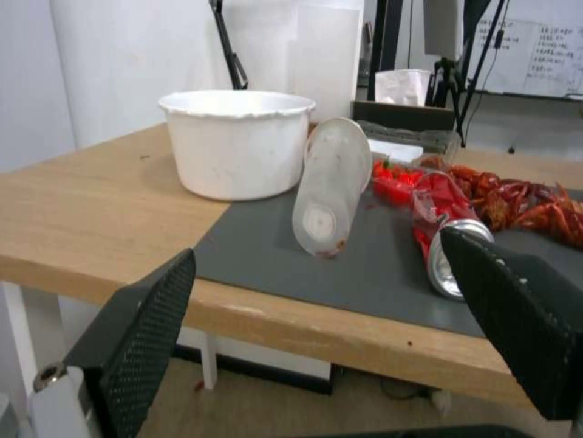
[request] How long is the frosted cup, as best you can tell? Reply in plain English.
[reply] 14.7 centimetres end to end.
[request] How much distance separates the camera from the frosted cup? Reply in plain English.
[reply] Somewhere near 32.1 centimetres.
